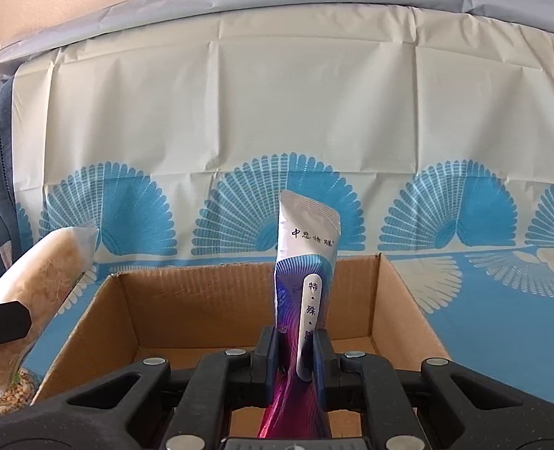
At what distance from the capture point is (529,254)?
22.32 inches

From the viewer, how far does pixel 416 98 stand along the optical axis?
0.558 metres

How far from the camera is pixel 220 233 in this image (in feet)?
1.918

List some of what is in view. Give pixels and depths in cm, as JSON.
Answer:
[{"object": "purple-and-white sachet", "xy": [303, 284], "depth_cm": 15.6}, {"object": "box", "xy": [250, 309], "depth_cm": 37.5}]

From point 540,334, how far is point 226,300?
1.314ft

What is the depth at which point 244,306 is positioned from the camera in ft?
1.226

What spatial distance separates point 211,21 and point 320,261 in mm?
529

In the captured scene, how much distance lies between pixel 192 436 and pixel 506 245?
69.9cm

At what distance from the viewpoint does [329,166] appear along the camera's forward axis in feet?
1.886

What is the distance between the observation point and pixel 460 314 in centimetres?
44.7

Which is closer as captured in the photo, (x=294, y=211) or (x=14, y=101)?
(x=294, y=211)

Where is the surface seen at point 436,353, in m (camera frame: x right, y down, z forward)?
(0.109, 0.087, 0.228)

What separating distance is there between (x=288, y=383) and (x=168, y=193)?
500 millimetres

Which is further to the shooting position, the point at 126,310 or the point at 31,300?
the point at 126,310

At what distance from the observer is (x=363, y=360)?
0.309 ft

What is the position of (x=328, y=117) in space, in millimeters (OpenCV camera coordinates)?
(78, -168, 563)

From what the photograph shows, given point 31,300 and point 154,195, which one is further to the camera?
point 154,195

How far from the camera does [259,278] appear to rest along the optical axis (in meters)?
0.362
